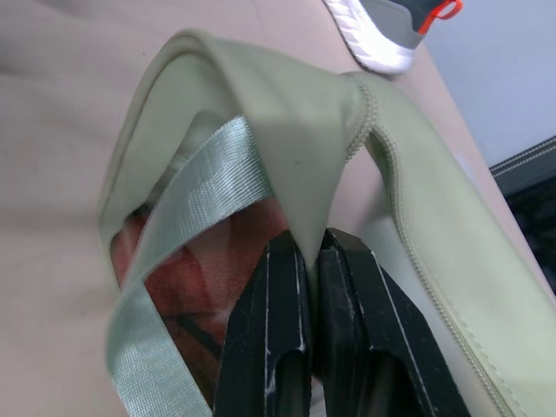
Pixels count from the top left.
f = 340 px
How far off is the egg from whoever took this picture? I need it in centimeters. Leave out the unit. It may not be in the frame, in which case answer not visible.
not visible

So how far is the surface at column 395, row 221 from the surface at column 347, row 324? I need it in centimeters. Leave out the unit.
4.1

